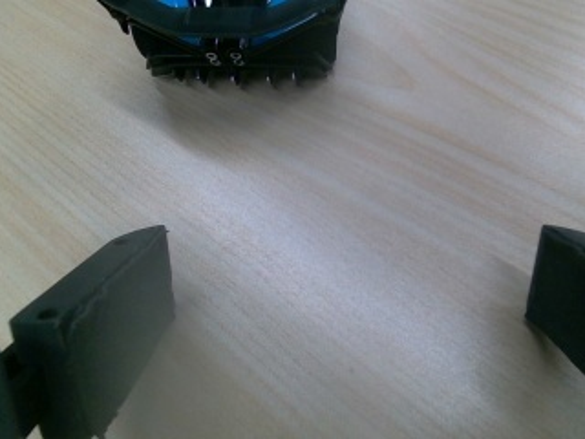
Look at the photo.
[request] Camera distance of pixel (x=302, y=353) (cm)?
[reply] Somewhere near 9.4 cm.
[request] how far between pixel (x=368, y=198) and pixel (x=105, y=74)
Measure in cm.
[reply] The distance is about 10.1 cm.
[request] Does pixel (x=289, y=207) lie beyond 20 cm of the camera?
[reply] No
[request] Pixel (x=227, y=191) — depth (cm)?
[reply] About 11.6 cm from the camera.
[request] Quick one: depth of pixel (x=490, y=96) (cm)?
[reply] Roughly 12.6 cm from the viewpoint.
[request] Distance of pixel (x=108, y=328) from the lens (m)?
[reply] Looks like 0.064 m.
